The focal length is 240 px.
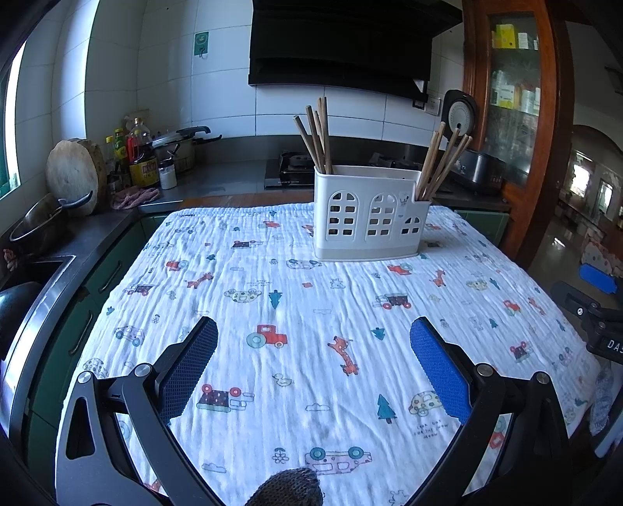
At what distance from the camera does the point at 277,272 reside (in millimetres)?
360

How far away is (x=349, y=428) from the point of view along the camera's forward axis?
0.17 metres

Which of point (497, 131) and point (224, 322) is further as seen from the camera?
point (497, 131)

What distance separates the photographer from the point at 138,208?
2.030 ft

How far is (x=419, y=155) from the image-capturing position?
1200 mm

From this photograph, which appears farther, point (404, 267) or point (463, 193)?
point (463, 193)

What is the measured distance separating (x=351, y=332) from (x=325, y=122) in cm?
26.2

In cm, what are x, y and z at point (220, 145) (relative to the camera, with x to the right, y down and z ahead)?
(-45.7, -51.4, 102.2)

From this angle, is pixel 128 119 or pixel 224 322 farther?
pixel 128 119

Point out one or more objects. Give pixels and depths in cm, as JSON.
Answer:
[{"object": "printed tablecloth", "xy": [296, 311], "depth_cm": 29.2}]

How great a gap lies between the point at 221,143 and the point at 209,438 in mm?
1166

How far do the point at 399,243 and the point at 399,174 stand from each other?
4.67 inches

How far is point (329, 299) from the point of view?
0.31 metres

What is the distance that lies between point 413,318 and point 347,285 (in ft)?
0.34

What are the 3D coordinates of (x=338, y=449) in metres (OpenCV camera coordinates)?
(0.020, 0.169, 0.152)

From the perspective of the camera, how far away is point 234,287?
1.061 feet

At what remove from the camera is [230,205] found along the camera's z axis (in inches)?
22.77

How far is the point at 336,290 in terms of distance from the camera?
0.33 m
